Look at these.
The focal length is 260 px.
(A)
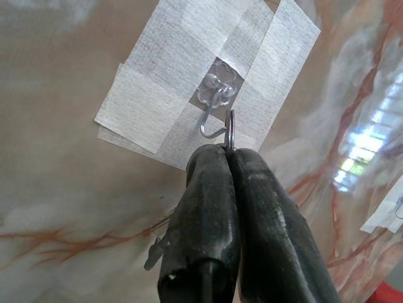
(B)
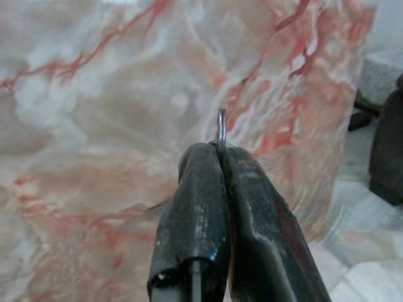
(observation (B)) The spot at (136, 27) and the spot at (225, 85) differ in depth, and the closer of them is the spot at (136, 27).
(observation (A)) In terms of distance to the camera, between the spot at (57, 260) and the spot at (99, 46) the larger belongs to the spot at (57, 260).
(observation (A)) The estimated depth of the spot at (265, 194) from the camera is 6.4 cm.
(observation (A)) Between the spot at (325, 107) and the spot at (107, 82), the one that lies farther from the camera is the spot at (325, 107).
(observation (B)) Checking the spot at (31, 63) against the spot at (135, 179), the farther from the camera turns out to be the spot at (135, 179).
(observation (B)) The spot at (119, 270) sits 41.2 cm from the camera.
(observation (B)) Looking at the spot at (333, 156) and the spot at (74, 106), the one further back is the spot at (333, 156).
